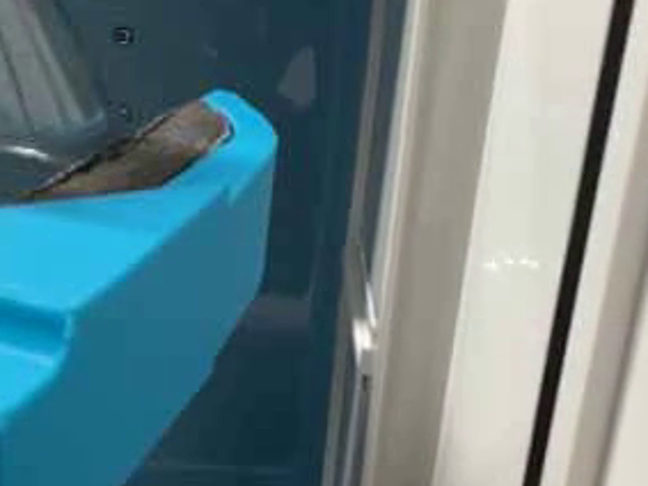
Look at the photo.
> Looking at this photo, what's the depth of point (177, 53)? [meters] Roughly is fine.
Point (177, 53) is at a depth of 0.39 m.
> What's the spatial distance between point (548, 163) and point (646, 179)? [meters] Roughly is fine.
A string stretched from point (548, 163) to point (646, 179) would measure 0.02 m.
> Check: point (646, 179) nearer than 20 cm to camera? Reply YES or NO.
YES
